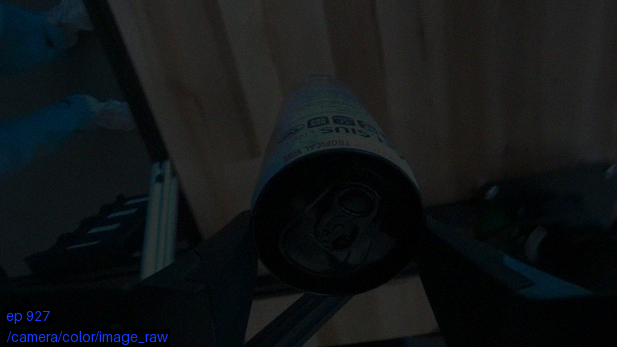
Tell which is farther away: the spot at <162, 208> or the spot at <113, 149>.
The spot at <113, 149>

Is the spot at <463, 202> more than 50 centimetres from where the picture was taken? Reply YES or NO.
NO

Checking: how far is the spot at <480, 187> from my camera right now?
Approx. 32.0 centimetres

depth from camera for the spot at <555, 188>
Approx. 30.0 centimetres

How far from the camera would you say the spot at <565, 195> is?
Approx. 29.6 centimetres

